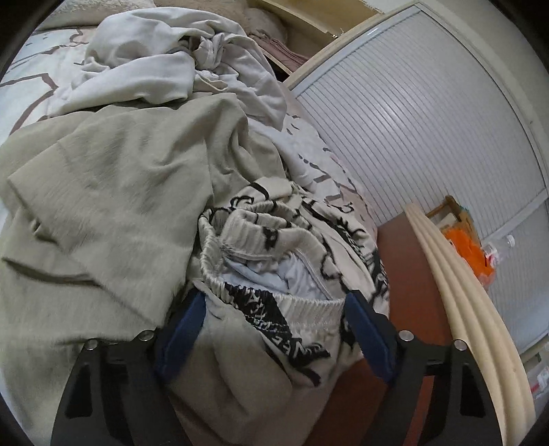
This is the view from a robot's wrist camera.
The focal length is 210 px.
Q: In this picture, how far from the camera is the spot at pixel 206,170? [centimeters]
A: 12.9 centimeters
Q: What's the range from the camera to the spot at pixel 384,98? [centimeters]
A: 58.1 centimeters
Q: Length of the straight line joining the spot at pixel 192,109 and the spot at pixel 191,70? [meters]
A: 0.046 meters
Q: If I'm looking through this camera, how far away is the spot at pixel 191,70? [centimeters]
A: 12.6 centimeters
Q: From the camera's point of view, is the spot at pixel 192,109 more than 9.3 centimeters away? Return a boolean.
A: True
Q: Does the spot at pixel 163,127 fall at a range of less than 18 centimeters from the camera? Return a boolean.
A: True
